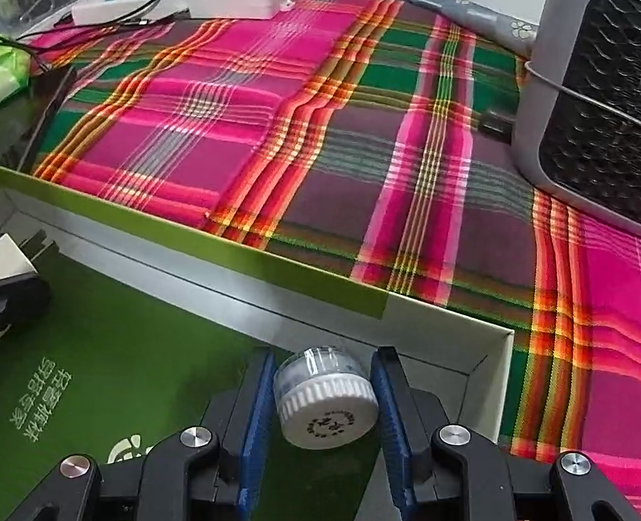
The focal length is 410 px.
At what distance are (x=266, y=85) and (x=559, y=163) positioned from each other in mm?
176

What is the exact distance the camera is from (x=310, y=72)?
250 mm

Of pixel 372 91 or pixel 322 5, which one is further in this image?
pixel 322 5

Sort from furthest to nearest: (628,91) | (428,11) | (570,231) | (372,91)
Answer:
(428,11) → (372,91) → (570,231) → (628,91)

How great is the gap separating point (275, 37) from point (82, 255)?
22.5cm

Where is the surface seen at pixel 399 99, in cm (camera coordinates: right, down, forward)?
(4.8, -9.8, 23.1)

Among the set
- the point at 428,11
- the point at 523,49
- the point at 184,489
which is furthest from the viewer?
the point at 428,11

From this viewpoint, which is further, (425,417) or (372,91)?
(372,91)

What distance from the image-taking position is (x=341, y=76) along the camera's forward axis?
9.74 inches

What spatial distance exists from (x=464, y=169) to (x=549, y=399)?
4.51 inches

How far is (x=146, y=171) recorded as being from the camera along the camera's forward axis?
0.19 meters

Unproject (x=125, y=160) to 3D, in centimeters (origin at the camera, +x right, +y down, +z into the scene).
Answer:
(-10.5, -5.3, 19.6)

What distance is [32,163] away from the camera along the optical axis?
195mm

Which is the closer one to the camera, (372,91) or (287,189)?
(287,189)

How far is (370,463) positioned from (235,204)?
121 millimetres

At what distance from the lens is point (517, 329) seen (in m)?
0.14

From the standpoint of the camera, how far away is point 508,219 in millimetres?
172

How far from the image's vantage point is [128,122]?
21.5 cm

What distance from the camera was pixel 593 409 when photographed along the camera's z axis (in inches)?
4.73

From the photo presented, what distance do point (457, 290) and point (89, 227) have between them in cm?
15.1

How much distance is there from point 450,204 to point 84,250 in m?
0.17

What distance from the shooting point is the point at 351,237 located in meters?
0.17

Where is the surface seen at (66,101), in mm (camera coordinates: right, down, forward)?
(-183, -114, 235)
